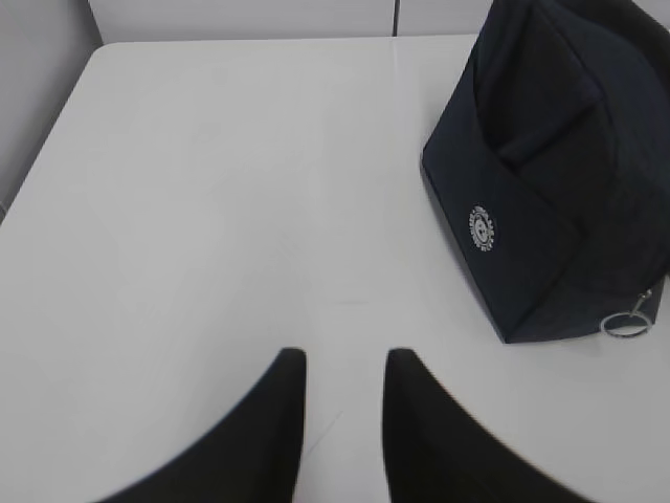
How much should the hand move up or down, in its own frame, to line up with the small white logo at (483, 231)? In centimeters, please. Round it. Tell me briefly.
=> Shift 6 cm down.
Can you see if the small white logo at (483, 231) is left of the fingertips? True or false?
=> False.
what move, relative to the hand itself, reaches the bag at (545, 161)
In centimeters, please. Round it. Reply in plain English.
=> 12 cm to the right, 0 cm up and 21 cm forward, gripper frame.
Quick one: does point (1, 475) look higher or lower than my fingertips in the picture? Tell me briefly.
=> In the picture, point (1, 475) appears lower than the fingertips.
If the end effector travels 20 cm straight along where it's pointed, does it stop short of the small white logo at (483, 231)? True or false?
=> True.
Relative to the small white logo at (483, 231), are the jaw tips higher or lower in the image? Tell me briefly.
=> The jaw tips are lower in the image.
